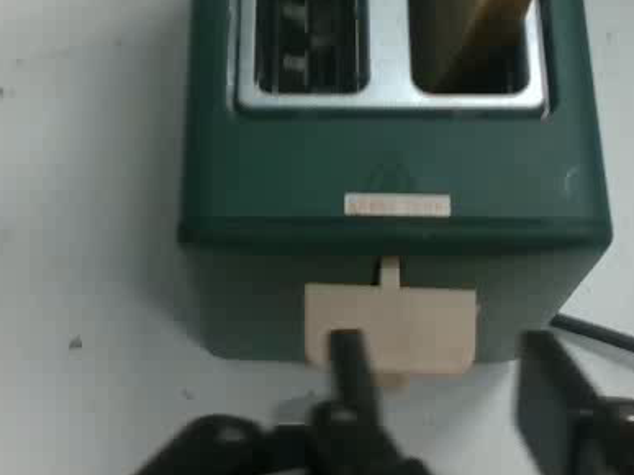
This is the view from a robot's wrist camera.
Taking 480 mm as the threshold, is the toaster at column 393, row 138 beyond it from the camera? Yes or no?
no
Tell me the distance from the viewpoint to the spot at pixel column 403, row 138. (in millimetres) A rough figure will do. Number only.
296
the spot at pixel column 172, row 341 vs the spot at pixel column 423, row 239, which is further away
spot at pixel column 172, row 341
Looking at this photo, what's the depth of the spot at pixel column 377, row 30? (in millimetres) A rough figure will do. Number only.
308
Out of the spot at pixel column 120, row 99 and the spot at pixel column 251, row 85, which one is the farther away?
spot at pixel column 120, row 99
how far away is the spot at pixel column 448, row 407 from the camera in this shot
(in millimetres) A rough figure will do. Number only.
430
Length of the straight line joining the spot at pixel column 403, row 138 and the toaster at column 393, row 138? (in millimetres) A rough figure will do. Number only.
3
Length of the straight line joining the spot at pixel column 448, row 407 and the spot at pixel column 172, row 341? (in millimetres) A rough figure will do. Number only.
123
